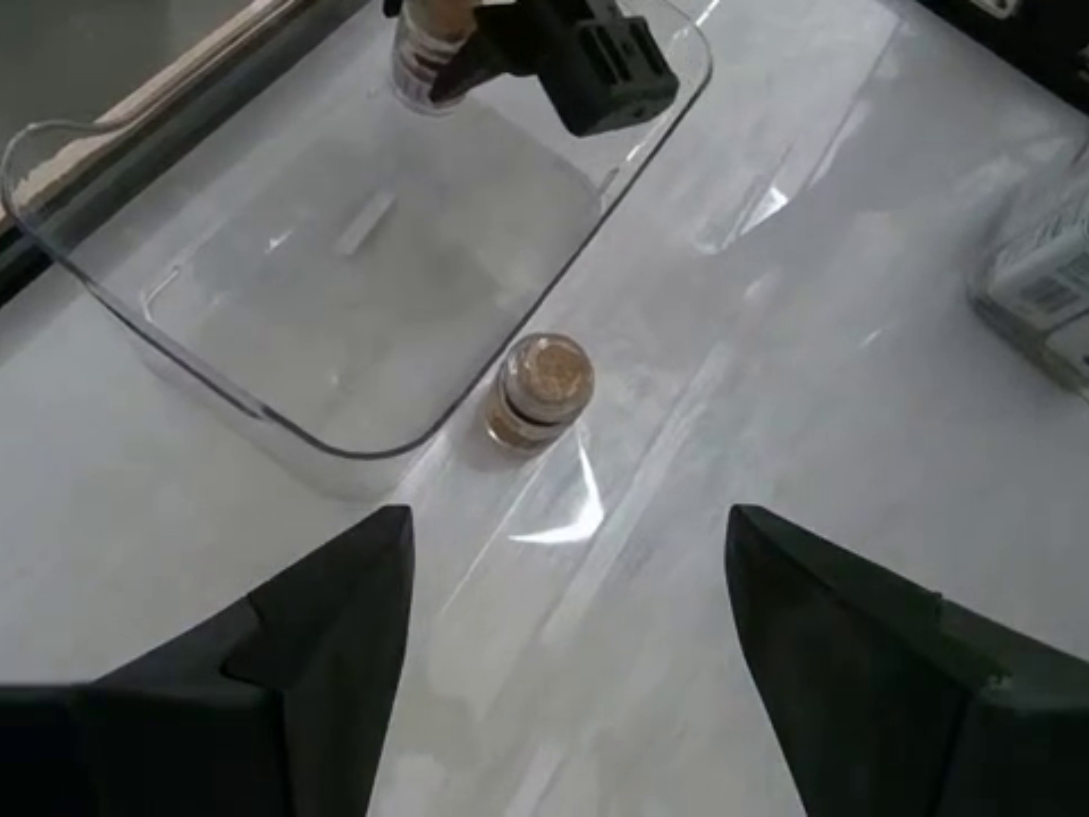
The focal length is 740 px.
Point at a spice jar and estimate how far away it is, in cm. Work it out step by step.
Position in the image: (543, 386)
Opposite edges: (498, 372), (579, 413)
Span in the image = √((579 - 498)² + (413 - 372)²) = 91 px
Actual span ≈ 3.9 cm
Depth = focal length × actual span / span in the image = 740 × 3.9 / 91 = 31.7 cm
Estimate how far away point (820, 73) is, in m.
0.493
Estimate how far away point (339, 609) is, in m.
0.072
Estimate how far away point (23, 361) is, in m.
0.320
